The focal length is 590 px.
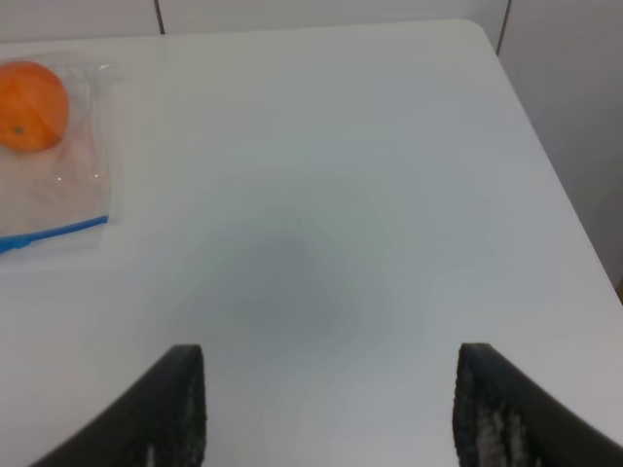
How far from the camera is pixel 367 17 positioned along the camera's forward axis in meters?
0.662

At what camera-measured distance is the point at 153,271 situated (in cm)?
43.9

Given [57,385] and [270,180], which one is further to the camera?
[270,180]

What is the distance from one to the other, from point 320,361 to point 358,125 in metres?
0.245

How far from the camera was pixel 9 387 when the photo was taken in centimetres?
38.1

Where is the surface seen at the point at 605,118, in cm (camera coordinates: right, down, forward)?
(39.0, -15.6, 80.0)

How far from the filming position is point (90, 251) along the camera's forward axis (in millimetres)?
451

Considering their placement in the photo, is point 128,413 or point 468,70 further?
point 468,70

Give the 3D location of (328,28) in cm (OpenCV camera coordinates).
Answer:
(1.6, -22.7, 65.7)

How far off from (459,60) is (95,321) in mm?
438

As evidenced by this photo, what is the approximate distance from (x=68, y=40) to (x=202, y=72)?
15.9cm

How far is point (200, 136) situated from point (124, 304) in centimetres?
18.2

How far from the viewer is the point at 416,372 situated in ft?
1.269

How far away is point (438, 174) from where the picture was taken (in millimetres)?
508

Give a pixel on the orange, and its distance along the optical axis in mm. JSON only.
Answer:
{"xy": [31, 105], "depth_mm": 497}

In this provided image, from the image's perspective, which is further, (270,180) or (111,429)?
(270,180)

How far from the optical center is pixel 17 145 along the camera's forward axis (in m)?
0.510

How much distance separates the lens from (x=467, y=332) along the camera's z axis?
0.406m
